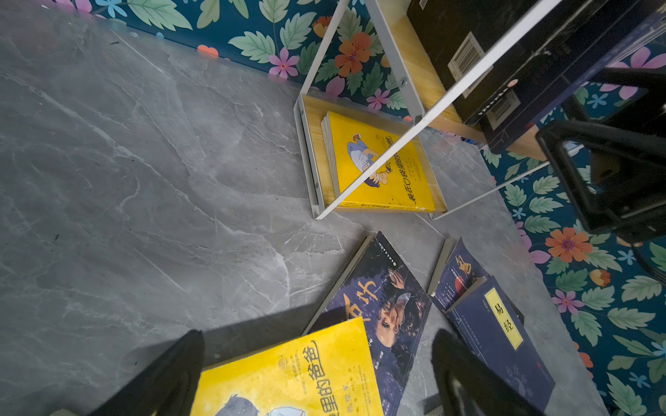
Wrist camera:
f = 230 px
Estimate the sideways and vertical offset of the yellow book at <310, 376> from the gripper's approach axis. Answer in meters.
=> 0.007m left and 0.158m down
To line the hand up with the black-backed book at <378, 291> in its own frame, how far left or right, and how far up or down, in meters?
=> 0.086m right and 0.157m down
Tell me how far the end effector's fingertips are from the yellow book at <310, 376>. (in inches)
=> 7.0in
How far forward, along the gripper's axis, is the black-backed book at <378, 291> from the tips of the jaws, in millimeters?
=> 186mm
